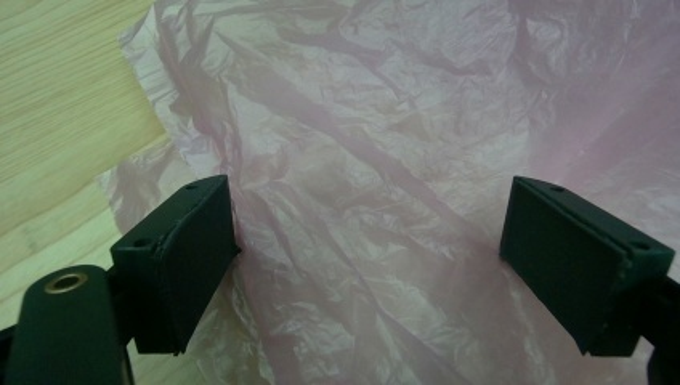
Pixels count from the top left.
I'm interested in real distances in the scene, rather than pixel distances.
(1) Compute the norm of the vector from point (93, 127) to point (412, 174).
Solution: ~0.111 metres
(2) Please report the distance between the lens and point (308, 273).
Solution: ~0.090 metres
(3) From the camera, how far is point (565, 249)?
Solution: ~0.074 metres
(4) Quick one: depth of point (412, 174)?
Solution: ~0.102 metres
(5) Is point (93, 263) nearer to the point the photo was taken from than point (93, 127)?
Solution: yep
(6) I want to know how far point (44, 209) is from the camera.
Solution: ~0.107 metres
